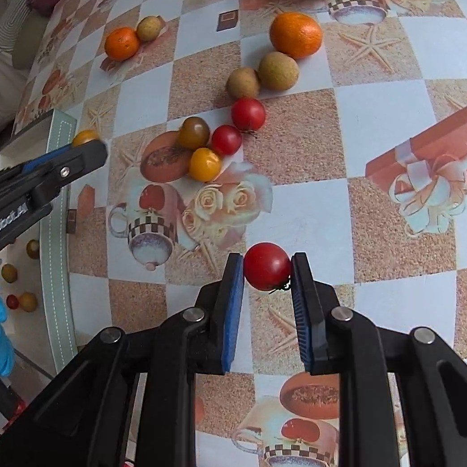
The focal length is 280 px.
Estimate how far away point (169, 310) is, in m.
0.181
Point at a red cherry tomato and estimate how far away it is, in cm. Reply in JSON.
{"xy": [267, 265], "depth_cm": 10.8}
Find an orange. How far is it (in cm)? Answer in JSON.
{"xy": [295, 35], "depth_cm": 15.8}
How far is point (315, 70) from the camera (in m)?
0.179
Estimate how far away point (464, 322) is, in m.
0.124
